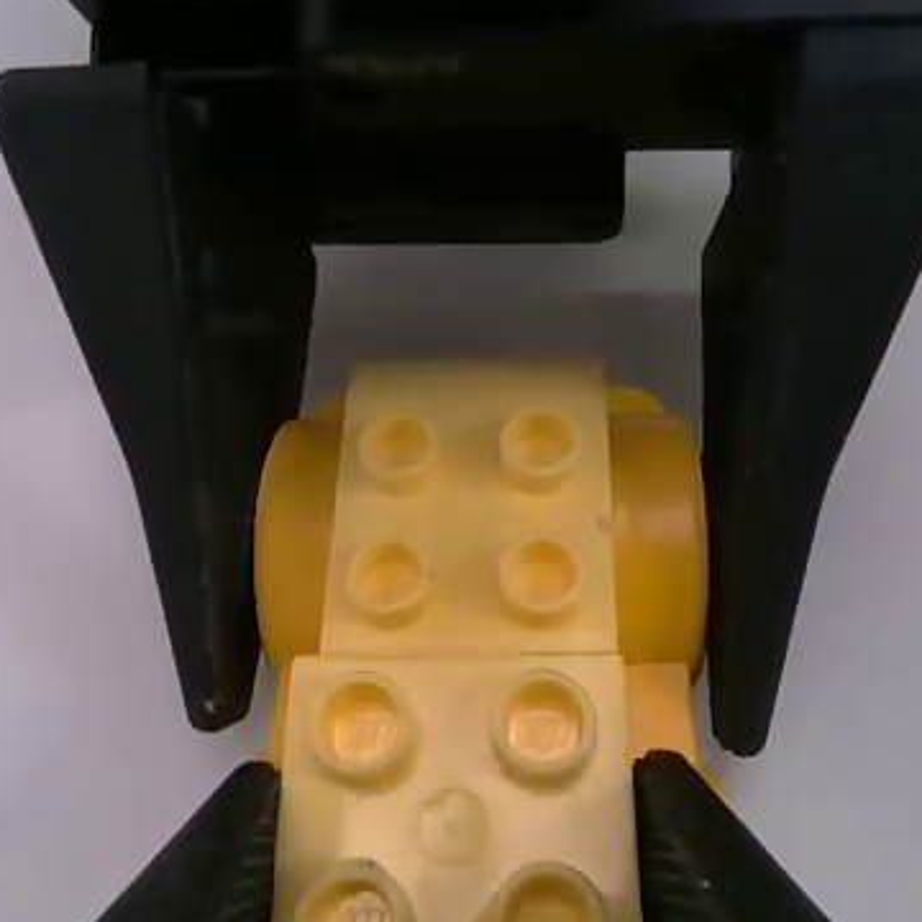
how much sideways and how much vertical for the gripper to target the yellow block seen at (457,915)
-> left: 1 millimetre, down: 5 millimetres
